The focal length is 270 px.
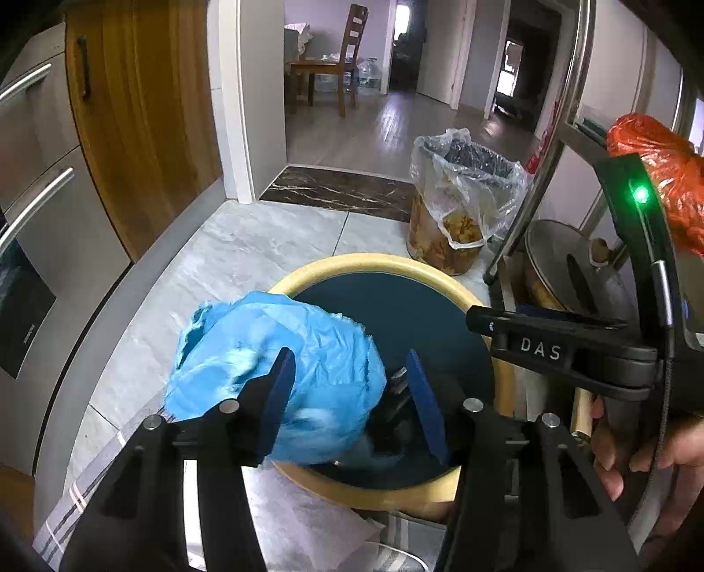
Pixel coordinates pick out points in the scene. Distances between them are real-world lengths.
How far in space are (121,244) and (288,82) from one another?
186.4cm

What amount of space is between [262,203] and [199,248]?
0.268 m

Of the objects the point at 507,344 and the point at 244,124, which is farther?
the point at 244,124

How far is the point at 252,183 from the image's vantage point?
2.613 ft

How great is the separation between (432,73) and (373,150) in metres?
2.718

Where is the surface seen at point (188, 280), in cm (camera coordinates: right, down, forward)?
(-40.9, -2.1, 61.2)

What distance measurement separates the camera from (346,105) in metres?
1.832

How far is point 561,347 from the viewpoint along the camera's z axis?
0.260 feet

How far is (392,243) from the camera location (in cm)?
74.1

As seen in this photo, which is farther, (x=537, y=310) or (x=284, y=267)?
(x=284, y=267)

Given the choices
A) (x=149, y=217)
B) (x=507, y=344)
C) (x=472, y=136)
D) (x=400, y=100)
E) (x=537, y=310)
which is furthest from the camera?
(x=400, y=100)

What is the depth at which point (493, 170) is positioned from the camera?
573 millimetres

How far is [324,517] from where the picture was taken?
0.162 meters

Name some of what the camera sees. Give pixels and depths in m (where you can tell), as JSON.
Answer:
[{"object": "blue bag", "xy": [323, 367]}, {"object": "yellow-rimmed bin", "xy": [440, 275], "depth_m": 0.302}]

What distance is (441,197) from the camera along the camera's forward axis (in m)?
0.498

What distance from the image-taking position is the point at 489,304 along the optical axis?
24.32 inches

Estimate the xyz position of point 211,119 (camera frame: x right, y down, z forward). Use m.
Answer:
(-0.408, -0.503, 0.619)

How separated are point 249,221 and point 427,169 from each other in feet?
1.770
